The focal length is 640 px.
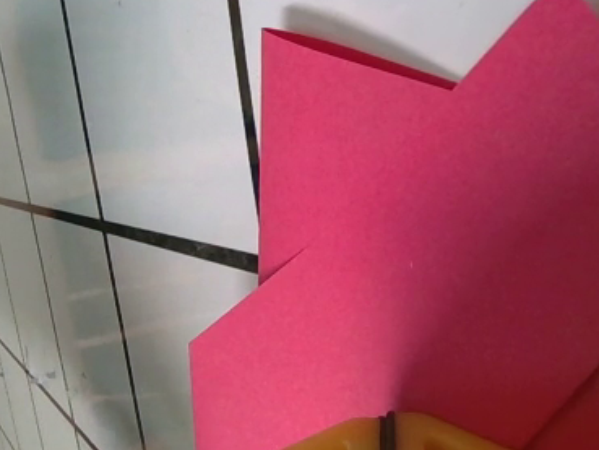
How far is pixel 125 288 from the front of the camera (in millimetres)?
199

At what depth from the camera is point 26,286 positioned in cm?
33.1

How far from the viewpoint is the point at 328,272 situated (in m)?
0.097

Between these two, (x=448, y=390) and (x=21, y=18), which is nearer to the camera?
(x=448, y=390)

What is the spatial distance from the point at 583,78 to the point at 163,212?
0.118 metres

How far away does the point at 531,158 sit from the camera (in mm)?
64

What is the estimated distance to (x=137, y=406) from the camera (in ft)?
0.703

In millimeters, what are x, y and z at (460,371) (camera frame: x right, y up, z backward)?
(20, -18, -79)

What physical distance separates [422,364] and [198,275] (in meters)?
0.077

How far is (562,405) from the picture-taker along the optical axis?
68mm

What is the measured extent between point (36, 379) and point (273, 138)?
0.309 meters

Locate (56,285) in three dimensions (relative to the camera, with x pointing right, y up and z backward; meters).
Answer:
(-0.099, -0.024, -0.275)

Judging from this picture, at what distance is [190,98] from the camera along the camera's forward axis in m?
0.135

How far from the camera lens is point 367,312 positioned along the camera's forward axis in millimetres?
91

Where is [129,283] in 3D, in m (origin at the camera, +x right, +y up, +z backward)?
(-0.049, -0.017, -0.194)

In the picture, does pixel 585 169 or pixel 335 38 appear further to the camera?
pixel 335 38

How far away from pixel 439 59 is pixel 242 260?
6.7 centimetres

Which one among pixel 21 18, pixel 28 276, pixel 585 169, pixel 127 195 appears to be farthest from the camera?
pixel 28 276

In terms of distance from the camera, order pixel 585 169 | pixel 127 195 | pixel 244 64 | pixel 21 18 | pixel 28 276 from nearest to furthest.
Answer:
pixel 585 169, pixel 244 64, pixel 127 195, pixel 21 18, pixel 28 276

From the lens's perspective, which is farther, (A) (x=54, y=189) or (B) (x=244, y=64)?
(A) (x=54, y=189)

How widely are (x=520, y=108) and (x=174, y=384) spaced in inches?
5.53

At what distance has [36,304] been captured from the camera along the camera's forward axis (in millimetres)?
320
